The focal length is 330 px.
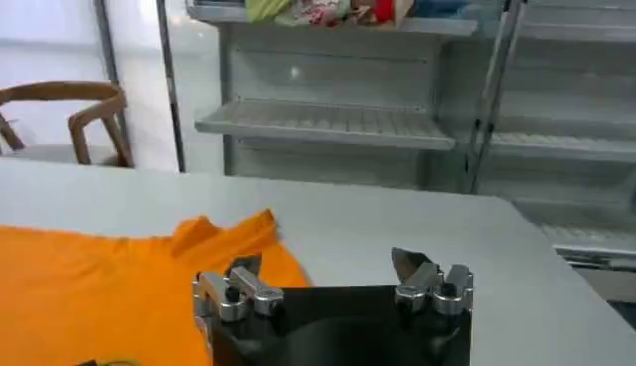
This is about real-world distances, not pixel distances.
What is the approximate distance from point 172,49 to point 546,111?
4.409 ft

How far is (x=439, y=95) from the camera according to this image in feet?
4.365

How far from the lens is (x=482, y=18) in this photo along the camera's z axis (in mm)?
969

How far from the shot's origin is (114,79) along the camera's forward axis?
5.672 feet

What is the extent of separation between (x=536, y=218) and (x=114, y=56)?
2143 millimetres

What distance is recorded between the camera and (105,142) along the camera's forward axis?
1835 mm

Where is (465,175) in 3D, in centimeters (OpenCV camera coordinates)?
(45.5, -4.4, 104.0)

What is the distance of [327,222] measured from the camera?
47.7 cm

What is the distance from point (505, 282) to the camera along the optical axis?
37.8 centimetres

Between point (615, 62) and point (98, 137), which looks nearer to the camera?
point (615, 62)

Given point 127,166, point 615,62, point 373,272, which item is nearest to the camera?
point 373,272

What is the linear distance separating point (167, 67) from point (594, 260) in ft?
5.247

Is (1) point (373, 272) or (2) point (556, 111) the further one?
(2) point (556, 111)

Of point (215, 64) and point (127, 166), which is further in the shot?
point (127, 166)

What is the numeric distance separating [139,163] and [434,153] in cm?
163.8

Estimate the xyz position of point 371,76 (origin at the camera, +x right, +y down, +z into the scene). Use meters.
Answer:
(0.208, -0.476, 1.385)

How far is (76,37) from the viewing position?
1676 mm

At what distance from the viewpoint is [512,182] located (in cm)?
137.4

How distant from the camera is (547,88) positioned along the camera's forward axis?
1189mm

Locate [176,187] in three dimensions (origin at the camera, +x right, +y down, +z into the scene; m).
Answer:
(-0.245, -0.003, 0.553)

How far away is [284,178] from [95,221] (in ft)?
3.727

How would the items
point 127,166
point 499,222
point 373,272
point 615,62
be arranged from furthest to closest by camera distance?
point 127,166, point 615,62, point 499,222, point 373,272

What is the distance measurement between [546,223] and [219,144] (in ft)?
4.581
